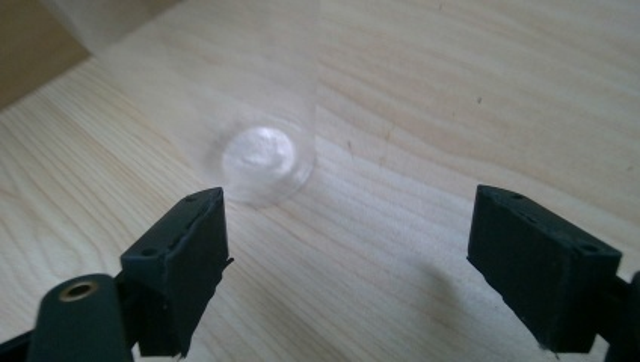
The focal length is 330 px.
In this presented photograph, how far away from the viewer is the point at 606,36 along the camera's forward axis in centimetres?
17.6

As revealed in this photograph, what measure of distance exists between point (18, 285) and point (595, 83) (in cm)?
26.1

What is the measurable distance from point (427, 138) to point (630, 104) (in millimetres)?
96

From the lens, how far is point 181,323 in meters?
0.064

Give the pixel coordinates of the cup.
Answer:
(260, 162)

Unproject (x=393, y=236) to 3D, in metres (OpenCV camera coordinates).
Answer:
(0.027, 0.021, 0.122)

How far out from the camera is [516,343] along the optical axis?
0.102 meters

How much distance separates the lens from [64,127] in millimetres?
159

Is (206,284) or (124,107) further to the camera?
(124,107)

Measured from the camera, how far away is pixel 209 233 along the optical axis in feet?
0.254

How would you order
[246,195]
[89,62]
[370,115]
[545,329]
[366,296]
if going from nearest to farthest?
[545,329]
[366,296]
[246,195]
[370,115]
[89,62]

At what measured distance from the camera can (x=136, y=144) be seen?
15.1cm

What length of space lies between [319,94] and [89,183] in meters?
0.111

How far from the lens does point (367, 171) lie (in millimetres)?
138

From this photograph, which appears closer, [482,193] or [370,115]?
[482,193]

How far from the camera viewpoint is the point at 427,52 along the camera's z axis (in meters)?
0.176

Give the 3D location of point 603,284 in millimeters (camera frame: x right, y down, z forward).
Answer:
(52, 19, 59)

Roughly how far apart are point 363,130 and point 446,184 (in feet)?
0.142
